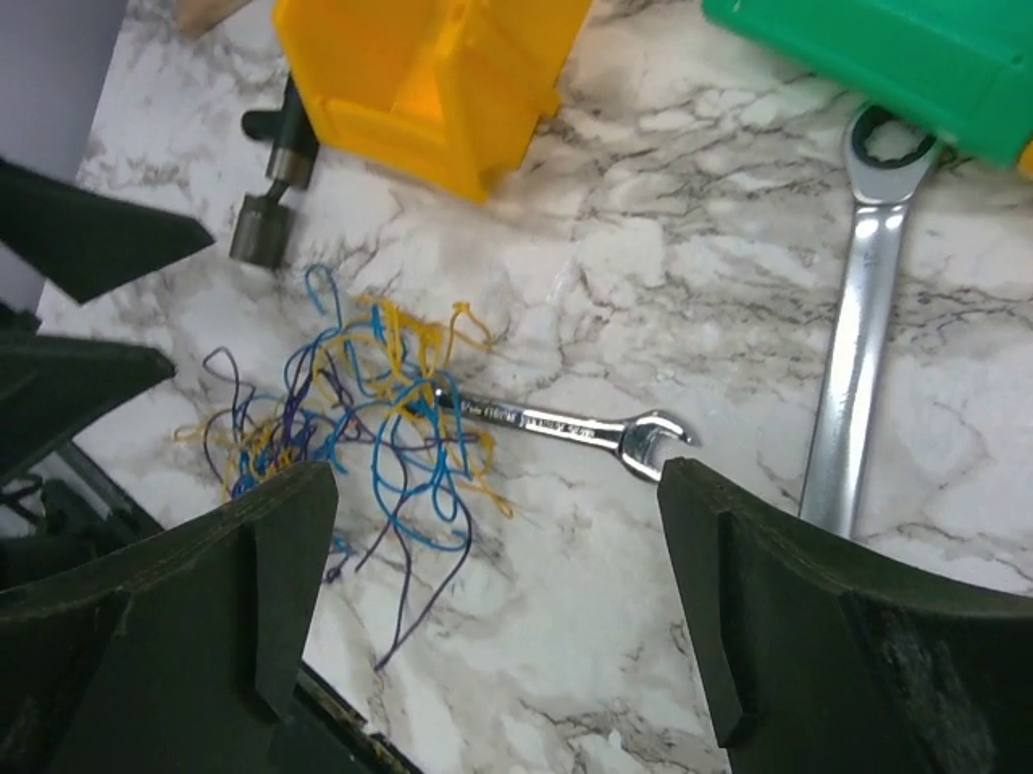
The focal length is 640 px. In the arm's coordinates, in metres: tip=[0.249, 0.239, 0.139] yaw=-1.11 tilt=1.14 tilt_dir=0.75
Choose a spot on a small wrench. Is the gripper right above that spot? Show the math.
Small wrench: at (630, 439)
Where the gripper would land: (666, 486)
Gap right in the picture ≈ -0.013 m
Gap up in the picture ≈ 0.020 m
Picture right, in the arm's axes = (cos(yaw), sin(yaw)) = (cos(-1.11), sin(-1.11)) = (0.445, -0.896)
Picture up, in the arm's axes = (-sin(yaw), cos(yaw)) = (0.896, 0.445)
Move = gap right * picture right + gap up * picture up = -0.013 * (0.445, -0.896) + 0.020 * (0.896, 0.445) = (0.012, 0.021) m
New position = tip + move = (0.249, 0.239) + (0.012, 0.021) = (0.261, 0.260) m
Distance to move = sqrt(0.012^2 + 0.021^2) = 0.024 m
Lined up (within 0.02 m)? 0.024 >= 0.02, so no
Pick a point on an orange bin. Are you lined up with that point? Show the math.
Orange bin: at (443, 100)
Where the gripper would land: (666, 486)
Gap right in the picture ≈ -0.058 m
Gap up in the picture ≈ 0.151 m
Picture right, in the arm's axes = (cos(yaw), sin(yaw)) = (cos(-1.11), sin(-1.11)) = (0.445, -0.896)
Picture up, in the arm's axes = (-sin(yaw), cos(yaw)) = (0.896, 0.445)
Move = gap right * picture right + gap up * picture up = -0.058 * (0.445, -0.896) + 0.151 * (0.896, 0.445) = (0.109, 0.119) m
New position = tip + move = (0.249, 0.239) + (0.109, 0.119) = (0.358, 0.358) m
Distance to move = sqrt(0.109^2 + 0.119^2) = 0.161 m
Lined up (within 0.02 m)? 0.161 >= 0.02, so no
